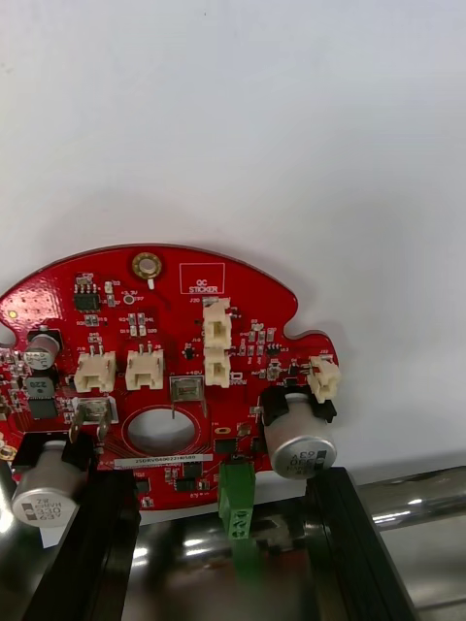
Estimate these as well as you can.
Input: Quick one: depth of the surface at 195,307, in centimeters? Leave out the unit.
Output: 8.5
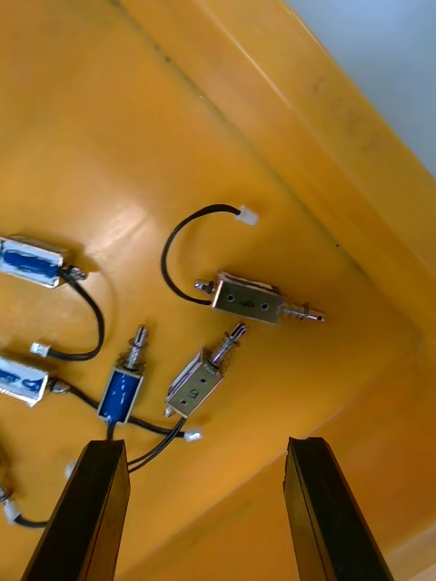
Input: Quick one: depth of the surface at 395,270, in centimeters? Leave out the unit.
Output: 12.2
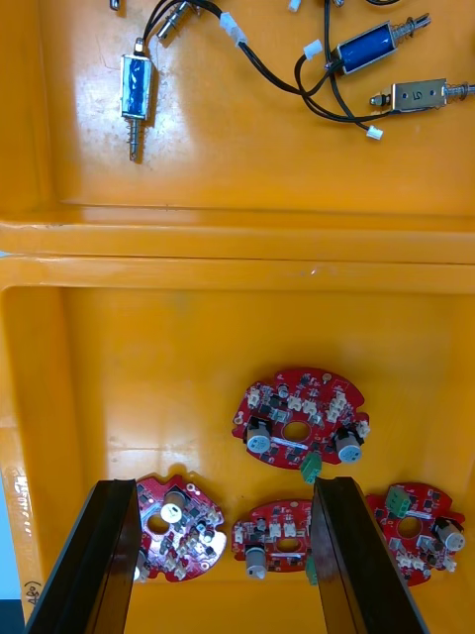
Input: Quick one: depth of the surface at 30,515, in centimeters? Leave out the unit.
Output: 22.3
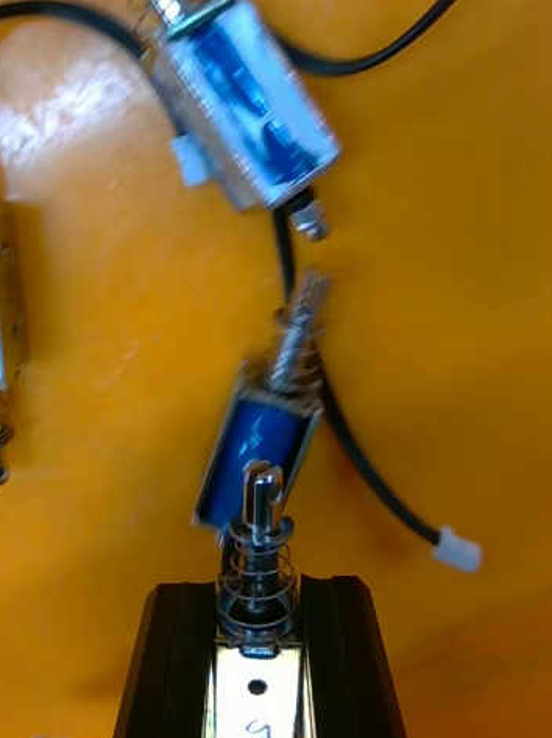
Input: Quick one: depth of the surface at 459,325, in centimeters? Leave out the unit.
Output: 11.5
